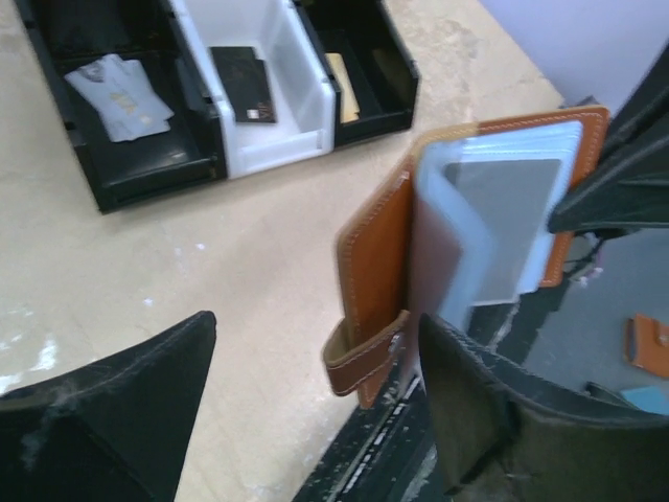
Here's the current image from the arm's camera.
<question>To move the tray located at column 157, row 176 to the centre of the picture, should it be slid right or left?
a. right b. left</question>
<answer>a</answer>
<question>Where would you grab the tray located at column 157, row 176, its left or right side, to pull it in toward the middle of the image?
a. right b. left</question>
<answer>a</answer>
